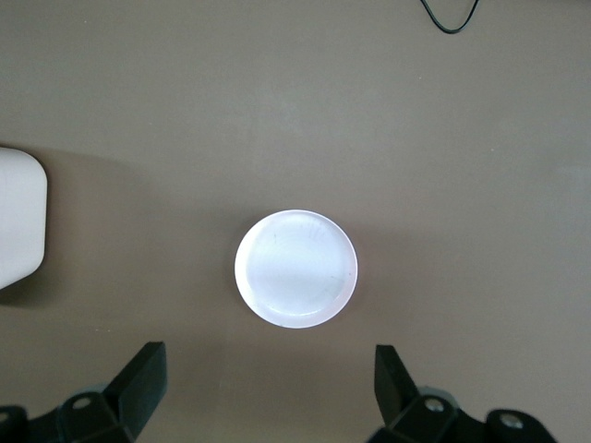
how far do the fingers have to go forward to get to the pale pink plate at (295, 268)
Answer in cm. About 38.6 cm.
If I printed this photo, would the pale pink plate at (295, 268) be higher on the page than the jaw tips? Yes.
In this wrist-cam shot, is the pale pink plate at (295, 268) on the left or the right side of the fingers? Right, judging by the image.
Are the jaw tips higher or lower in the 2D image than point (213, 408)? The jaw tips are higher in the 2D image.
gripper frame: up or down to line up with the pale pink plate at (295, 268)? Go down.
